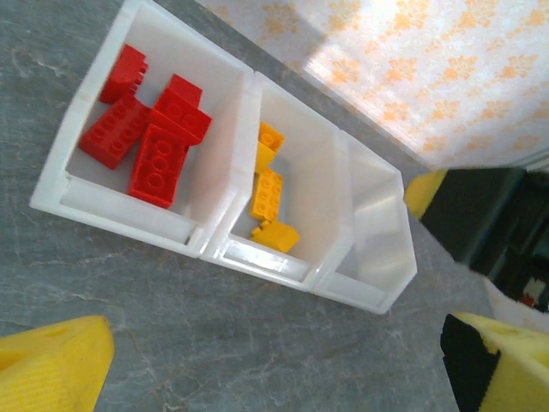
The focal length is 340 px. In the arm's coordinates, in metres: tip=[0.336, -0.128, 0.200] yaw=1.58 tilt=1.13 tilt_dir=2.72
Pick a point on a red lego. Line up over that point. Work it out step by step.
Red lego: at (109, 139)
Going straight down, the gripper lands at: (89, 369)
Error right in the picture ≈ -0.030 m, after correcting for the viewing angle (in raw pixels, the point is right of the landing spot)
Error up in the picture ≈ 0.163 m
Picture right, in the arm's axes = (cos(yaw), sin(yaw)) = (cos(1.58), sin(1.58)) = (-0.009, 1.000)
Picture up, in the arm's axes = (-sin(yaw), cos(yaw)) = (-1.000, -0.009)
Move = error right × picture right + error up × picture up = -0.030 × (-0.009, 1.000) + 0.163 × (-1.000, -0.009) = (-0.163, -0.031) m
Target = tip + move = (0.336, -0.128) + (-0.163, -0.031) = (0.173, -0.159) m
Length of the move = √((-0.163)² + (-0.031)²) = 0.166 m
Lined up before moving (within 0.02 m)? 0.166 ≥ 0.02, so no
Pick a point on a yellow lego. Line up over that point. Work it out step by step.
Yellow lego: at (279, 236)
Going straight down, the gripper lands at: (89, 369)
Error right in the picture ≈ 0.137 m
Error up in the picture ≈ 0.123 m
Picture right, in the arm's axes = (cos(yaw), sin(yaw)) = (cos(1.58), sin(1.58)) = (-0.009, 1.000)
Picture up, in the arm's axes = (-sin(yaw), cos(yaw)) = (-1.000, -0.009)
Move = error right × picture right + error up × picture up = 0.137 × (-0.009, 1.000) + 0.123 × (-1.000, -0.009) = (-0.124, 0.136) m
Target = tip + move = (0.336, -0.128) + (-0.124, 0.136) = (0.212, 0.008) m
Length of the move = √((-0.124)² + 0.136²) = 0.184 m
Lined up before moving (within 0.02 m)? 0.184 ≥ 0.02, so no
